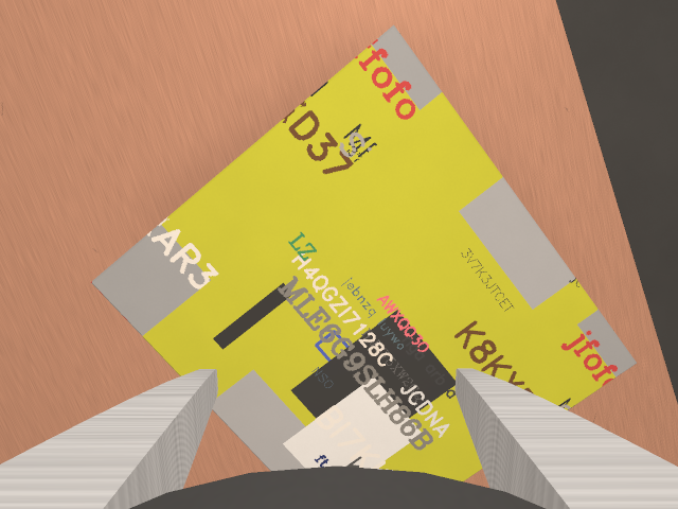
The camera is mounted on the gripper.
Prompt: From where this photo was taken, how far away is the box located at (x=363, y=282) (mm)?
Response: 212 mm

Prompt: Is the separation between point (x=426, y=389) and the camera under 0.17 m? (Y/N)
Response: N

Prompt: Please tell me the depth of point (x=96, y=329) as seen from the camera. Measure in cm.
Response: 30.8 cm

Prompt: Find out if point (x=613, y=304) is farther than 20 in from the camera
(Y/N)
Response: N

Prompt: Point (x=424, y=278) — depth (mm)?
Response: 211 mm

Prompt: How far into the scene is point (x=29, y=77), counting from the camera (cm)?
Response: 27.5 cm

